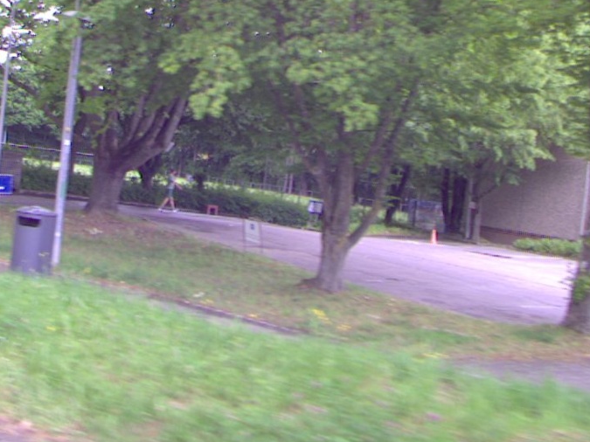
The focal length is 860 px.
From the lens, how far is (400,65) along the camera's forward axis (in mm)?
13323

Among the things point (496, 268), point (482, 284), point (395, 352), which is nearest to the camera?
point (395, 352)

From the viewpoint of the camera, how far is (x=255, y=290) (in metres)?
14.3

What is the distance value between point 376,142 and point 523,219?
77.2 feet

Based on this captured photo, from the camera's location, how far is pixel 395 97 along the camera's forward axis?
1230cm

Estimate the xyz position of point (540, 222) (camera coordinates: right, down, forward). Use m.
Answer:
(10.01, 0.00, 36.35)

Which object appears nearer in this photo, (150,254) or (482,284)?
(150,254)

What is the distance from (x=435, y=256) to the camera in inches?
1055

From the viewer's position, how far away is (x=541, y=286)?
22161mm

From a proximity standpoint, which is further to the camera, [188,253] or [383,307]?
[188,253]

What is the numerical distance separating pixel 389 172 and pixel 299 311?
3.48 metres

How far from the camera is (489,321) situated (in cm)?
1394

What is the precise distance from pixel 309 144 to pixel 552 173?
24.4m

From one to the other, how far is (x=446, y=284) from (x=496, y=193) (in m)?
19.1

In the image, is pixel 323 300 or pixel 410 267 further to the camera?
pixel 410 267

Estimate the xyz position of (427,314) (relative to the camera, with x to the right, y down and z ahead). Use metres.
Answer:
(2.10, 1.42, 14.16)

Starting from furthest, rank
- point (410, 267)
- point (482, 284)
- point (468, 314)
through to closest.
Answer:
point (410, 267) → point (482, 284) → point (468, 314)

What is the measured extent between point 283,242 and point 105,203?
5356 mm

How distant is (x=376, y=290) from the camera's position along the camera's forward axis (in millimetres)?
16410

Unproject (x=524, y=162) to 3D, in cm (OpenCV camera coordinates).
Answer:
(822, -206, 3195)

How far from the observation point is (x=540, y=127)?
34.4 m

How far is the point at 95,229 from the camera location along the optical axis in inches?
793

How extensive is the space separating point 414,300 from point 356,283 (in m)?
1.56
